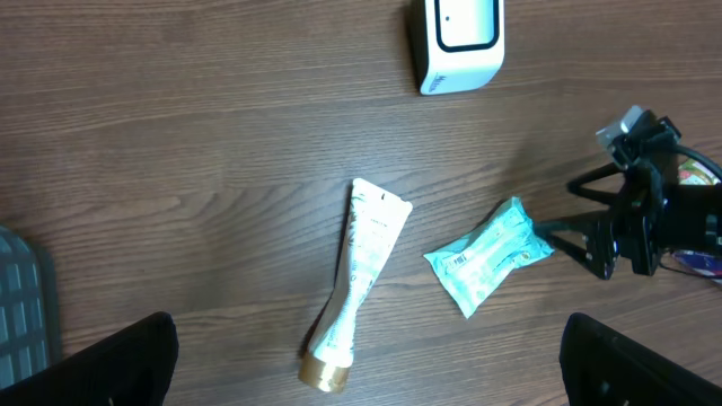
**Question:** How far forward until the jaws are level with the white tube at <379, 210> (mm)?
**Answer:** 281 mm

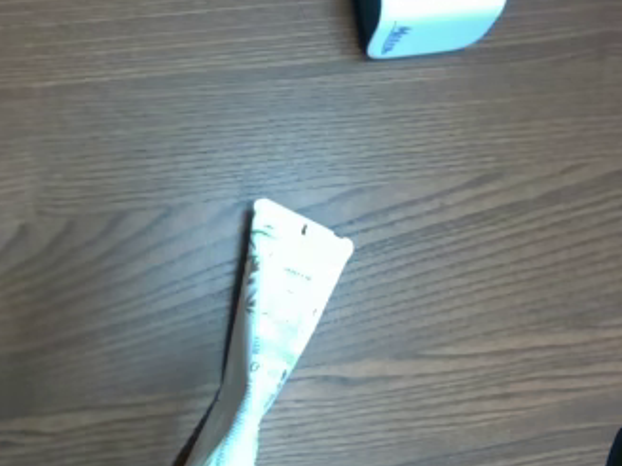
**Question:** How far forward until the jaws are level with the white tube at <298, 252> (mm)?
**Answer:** 281 mm

